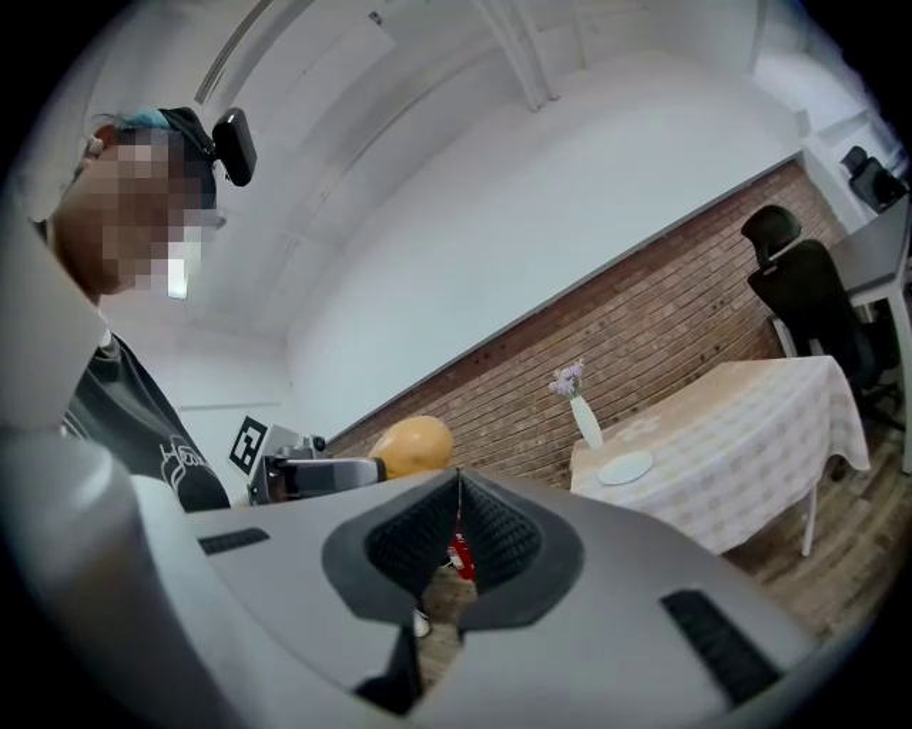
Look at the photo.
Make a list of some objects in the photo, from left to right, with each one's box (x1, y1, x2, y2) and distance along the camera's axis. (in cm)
white flower vase: [570, 396, 603, 450], 75.0 cm
white plate: [598, 450, 654, 486], 45.7 cm

